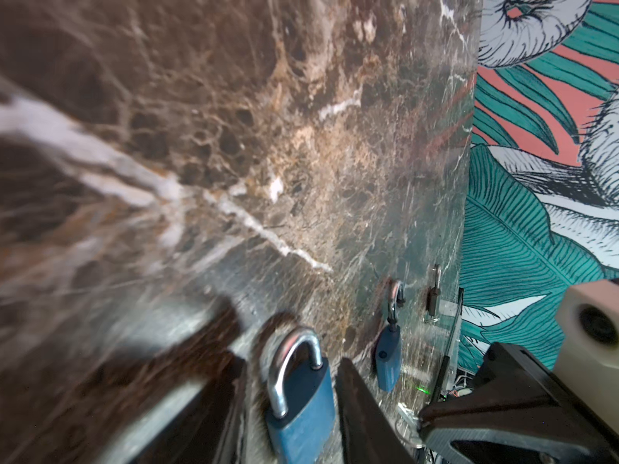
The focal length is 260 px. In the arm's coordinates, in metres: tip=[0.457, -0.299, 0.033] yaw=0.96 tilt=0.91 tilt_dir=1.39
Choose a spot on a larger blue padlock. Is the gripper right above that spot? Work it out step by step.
Larger blue padlock: pixel (299, 416)
Going straight down, the gripper lands at: (270, 362)
Error right in the picture ≈ 0.009 m
Error up in the picture ≈ -0.024 m
Picture right, in the arm's axes = (cos(yaw), sin(yaw)) = (cos(0.96), sin(0.96)) = (0.574, 0.819)
Picture up, in the arm's axes = (-sin(yaw), cos(yaw)) = (-0.819, 0.574)
Move = error right * picture right + error up * picture up = 0.009 * (0.574, 0.819) + (-0.024) * (-0.819, 0.574) = (0.025, -0.006) m
New position = tip + move = (0.457, -0.299) + (0.025, -0.006) = (0.482, -0.305) m
Distance to move = sqrt(0.025^2 + (-0.006)^2) = 0.026 m
Lined up (within 0.02 m)? 0.026 >= 0.02, so no
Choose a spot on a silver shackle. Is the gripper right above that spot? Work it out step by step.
Silver shackle: pixel (302, 335)
Going straight down, the gripper lands at: (270, 362)
Error right in the picture ≈ 0.016 m
Error up in the picture ≈ 0.005 m
Picture right, in the arm's axes = (cos(yaw), sin(yaw)) = (cos(0.96), sin(0.96)) = (0.574, 0.819)
Picture up, in the arm's axes = (-sin(yaw), cos(yaw)) = (-0.819, 0.574)
Move = error right * picture right + error up * picture up = 0.016 * (0.574, 0.819) + 0.005 * (-0.819, 0.574) = (0.005, 0.016) m
New position = tip + move = (0.457, -0.299) + (0.005, 0.016) = (0.462, -0.283) m
Distance to move = sqrt(0.005^2 + 0.016^2) = 0.017 m
Lined up (within 0.02 m)? 0.017 < 0.02, so yes
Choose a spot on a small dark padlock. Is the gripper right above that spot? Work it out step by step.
Small dark padlock: pixel (390, 340)
Going straight down, the gripper lands at: (270, 362)
Error right in the picture ≈ 0.137 m
Error up in the picture ≈ -0.053 m, after correcting for the viewing angle (in raw pixels, the point is above the landing spot)
Picture right, in the arm's axes = (cos(yaw), sin(yaw)) = (cos(0.96), sin(0.96)) = (0.574, 0.819)
Picture up, in the arm's axes = (-sin(yaw), cos(yaw)) = (-0.819, 0.574)
Move = error right * picture right + error up * picture up = 0.137 * (0.574, 0.819) + (-0.053) * (-0.819, 0.574) = (0.122, 0.082) m
New position = tip + move = (0.457, -0.299) + (0.122, 0.082) = (0.579, -0.217) m
Distance to move = sqrt(0.122^2 + 0.082^2) = 0.147 m
Lined up (within 0.02 m)? 0.147 >= 0.02, so no
